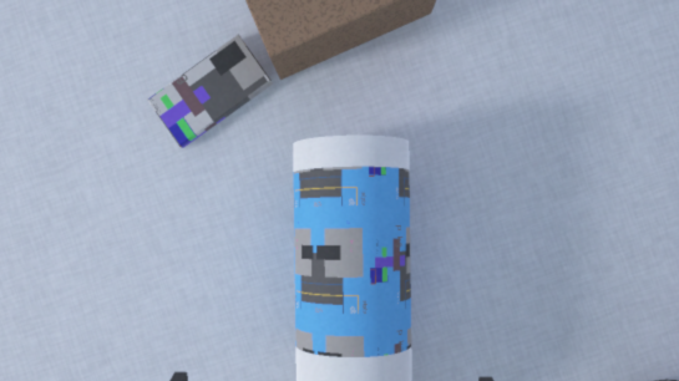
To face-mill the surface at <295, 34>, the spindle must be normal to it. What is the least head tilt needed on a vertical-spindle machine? 0°.
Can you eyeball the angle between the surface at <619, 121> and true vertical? 90°.
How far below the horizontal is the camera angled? 87°.
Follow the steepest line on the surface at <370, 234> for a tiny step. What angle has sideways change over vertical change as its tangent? 73°.
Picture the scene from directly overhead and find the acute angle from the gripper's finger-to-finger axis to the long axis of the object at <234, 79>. 36°.
